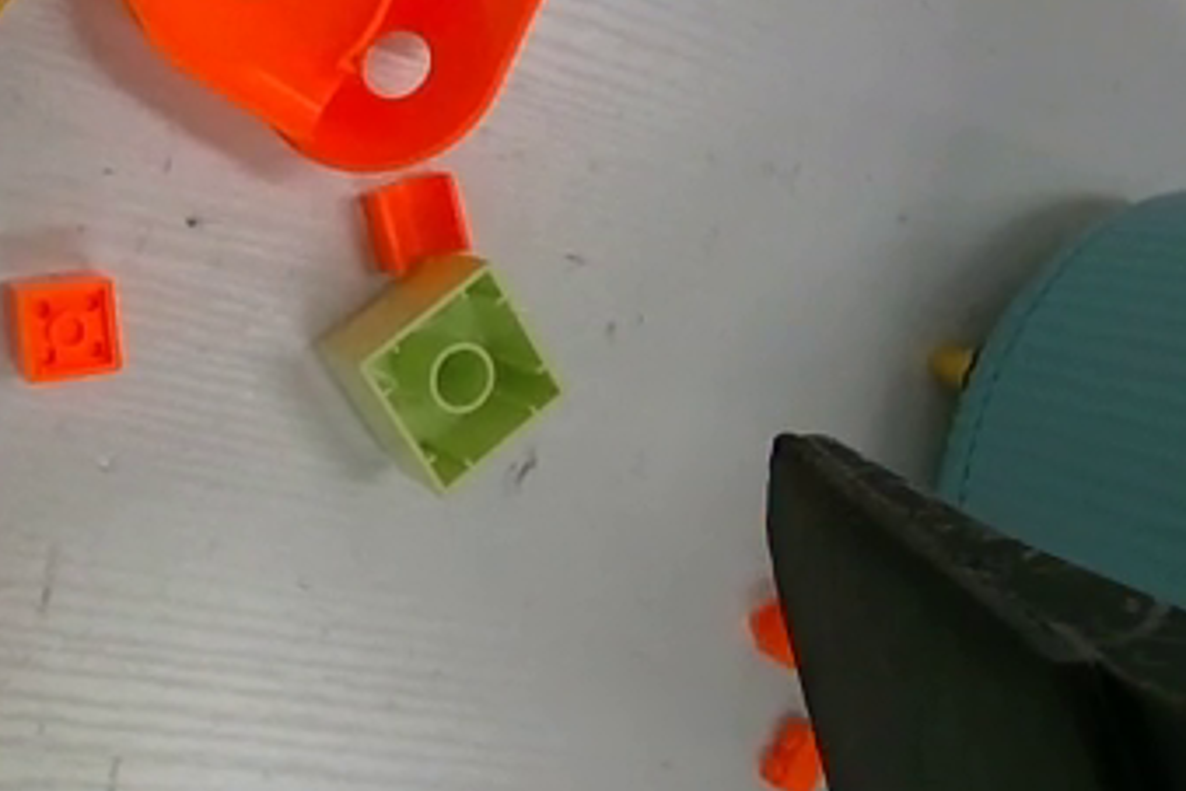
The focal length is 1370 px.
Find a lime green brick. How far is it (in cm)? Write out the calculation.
Pixel: (439, 365)
Edge pixels: (388, 292), (499, 441)
Size in pixels = √((499 - 388)² + (441 - 292)²) = 186 px
Real size ≈ 3.4 cm
Depth = focal length · real size / size in pixels = 1370 · 3.4 / 186 = 25.0 cm
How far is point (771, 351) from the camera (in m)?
0.31
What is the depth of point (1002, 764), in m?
0.09
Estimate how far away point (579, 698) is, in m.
0.30
